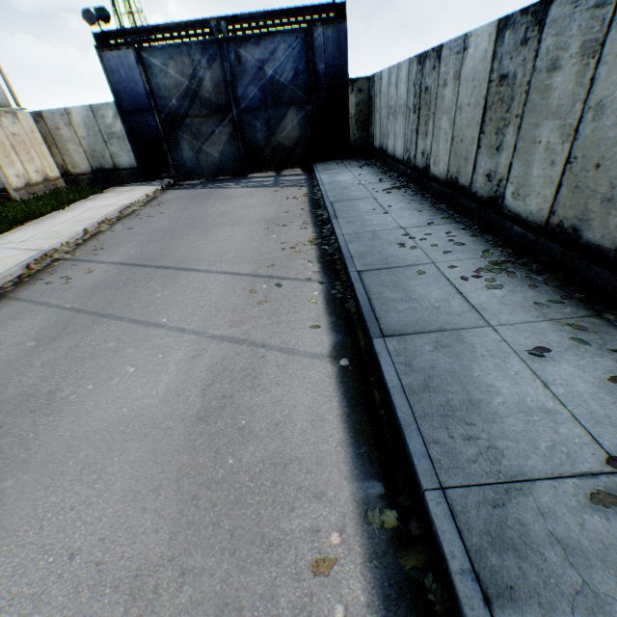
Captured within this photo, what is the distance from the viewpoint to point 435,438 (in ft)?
8.74

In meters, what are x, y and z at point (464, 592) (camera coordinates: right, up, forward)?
(0.92, -1.68, 1.83)

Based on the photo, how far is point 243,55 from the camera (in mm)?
14023

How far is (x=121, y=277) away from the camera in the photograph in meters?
6.73

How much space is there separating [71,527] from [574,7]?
7867 millimetres

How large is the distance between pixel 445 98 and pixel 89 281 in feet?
30.4

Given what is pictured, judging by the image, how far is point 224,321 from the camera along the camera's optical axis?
4.87 meters

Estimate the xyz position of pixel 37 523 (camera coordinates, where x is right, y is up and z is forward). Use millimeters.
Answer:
(-2280, -1802, 2592)

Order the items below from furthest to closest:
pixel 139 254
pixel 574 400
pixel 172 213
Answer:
pixel 172 213, pixel 139 254, pixel 574 400

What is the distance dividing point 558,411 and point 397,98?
459 inches

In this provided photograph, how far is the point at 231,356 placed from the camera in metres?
4.15

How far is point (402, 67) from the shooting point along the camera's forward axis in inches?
397

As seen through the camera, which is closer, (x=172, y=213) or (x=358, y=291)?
(x=358, y=291)

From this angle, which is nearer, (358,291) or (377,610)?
(377,610)

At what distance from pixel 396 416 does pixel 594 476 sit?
1.46 metres

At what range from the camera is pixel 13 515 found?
267 cm

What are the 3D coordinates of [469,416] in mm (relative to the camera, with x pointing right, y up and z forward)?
(1458, -985, 2803)

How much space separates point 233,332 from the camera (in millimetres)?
4605

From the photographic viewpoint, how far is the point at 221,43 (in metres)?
13.8

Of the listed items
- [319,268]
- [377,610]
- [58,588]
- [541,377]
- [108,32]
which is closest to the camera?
[377,610]

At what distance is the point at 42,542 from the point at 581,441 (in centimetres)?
442

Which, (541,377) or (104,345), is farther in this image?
(104,345)

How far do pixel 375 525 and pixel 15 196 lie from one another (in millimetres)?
18825
